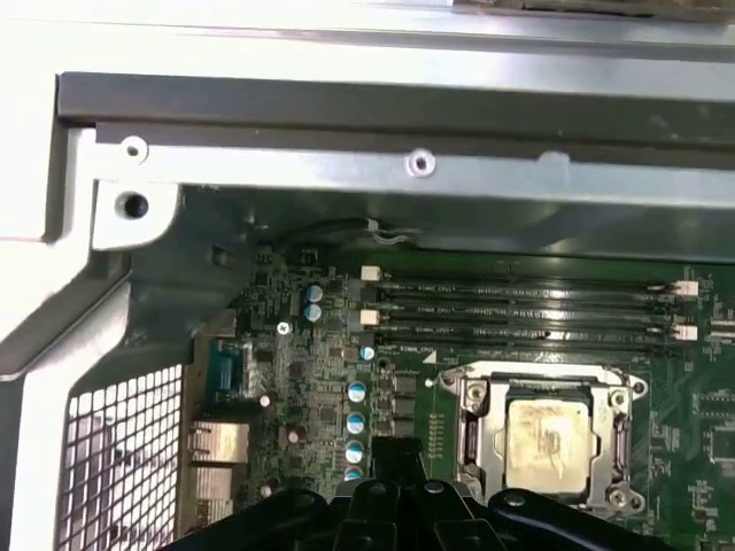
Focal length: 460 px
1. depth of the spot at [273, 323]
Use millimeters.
Approximately 225 mm.
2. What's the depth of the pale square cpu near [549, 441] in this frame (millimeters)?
It's roughly 214 mm from the lens.
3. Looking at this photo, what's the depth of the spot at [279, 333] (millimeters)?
Close to 225 mm.
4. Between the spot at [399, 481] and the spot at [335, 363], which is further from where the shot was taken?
That would be the spot at [335, 363].
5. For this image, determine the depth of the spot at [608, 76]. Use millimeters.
I'd estimate 256 mm.
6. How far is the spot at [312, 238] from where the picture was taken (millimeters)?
About 209 mm.
